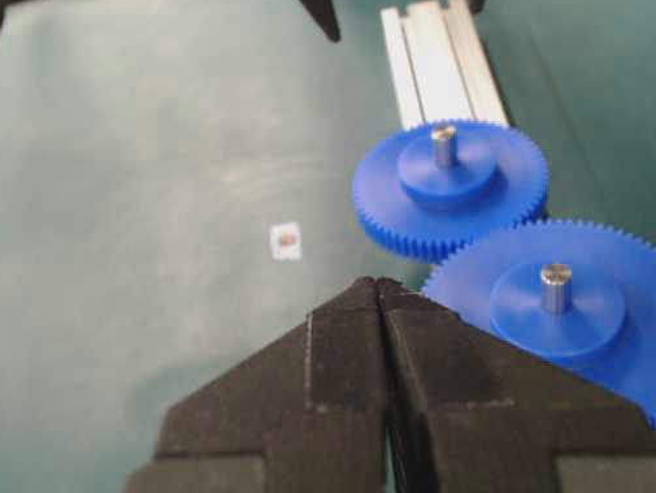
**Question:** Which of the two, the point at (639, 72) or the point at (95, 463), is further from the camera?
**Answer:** point at (639, 72)

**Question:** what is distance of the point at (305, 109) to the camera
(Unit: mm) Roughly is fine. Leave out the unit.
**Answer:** 635

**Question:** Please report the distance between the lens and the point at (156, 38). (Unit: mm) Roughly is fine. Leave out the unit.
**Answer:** 763

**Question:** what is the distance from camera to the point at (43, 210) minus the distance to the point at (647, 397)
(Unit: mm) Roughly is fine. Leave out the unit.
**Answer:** 271

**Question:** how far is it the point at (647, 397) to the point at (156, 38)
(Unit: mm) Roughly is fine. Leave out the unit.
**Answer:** 564

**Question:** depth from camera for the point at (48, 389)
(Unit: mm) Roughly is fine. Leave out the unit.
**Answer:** 488

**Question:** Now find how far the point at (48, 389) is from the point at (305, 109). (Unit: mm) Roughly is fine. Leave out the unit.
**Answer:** 277

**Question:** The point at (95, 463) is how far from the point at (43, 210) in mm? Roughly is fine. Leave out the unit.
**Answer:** 236

